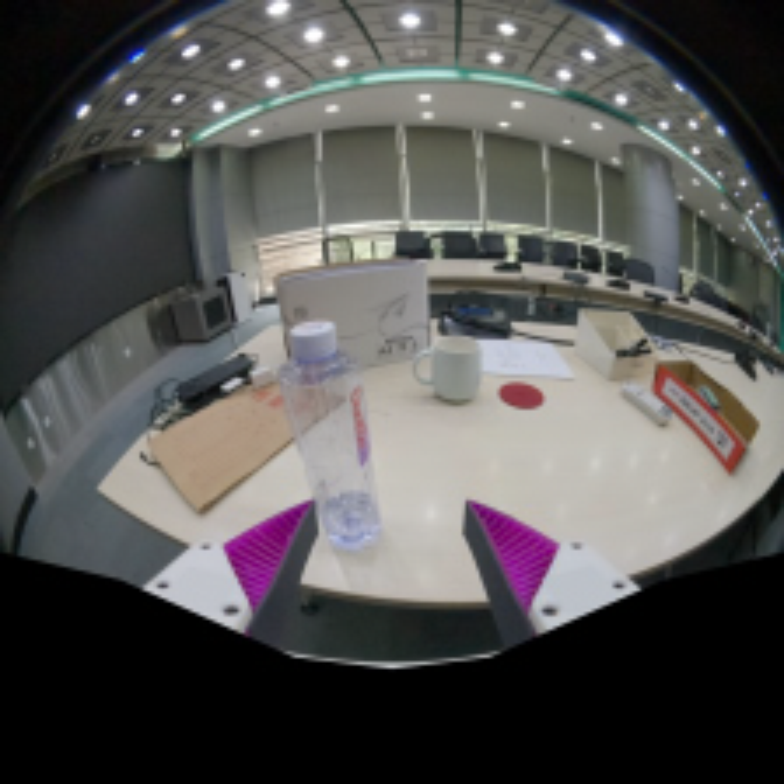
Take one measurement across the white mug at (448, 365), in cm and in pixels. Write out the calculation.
Physical size ≈ 11.6 cm
Edge pixels: (448, 337), (448, 400)
Size in pixels = 400 - 337 = 63 px
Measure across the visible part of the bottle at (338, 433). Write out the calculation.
Physical size ≈ 5.3 cm
Edge pixels: (299, 444), (367, 426)
Size in pixels = sqrt((367 - 299)^2 + (444 - 426)^2) = 70 px
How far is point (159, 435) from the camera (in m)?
0.450
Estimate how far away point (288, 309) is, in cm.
55.9
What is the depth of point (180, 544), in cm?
28.7
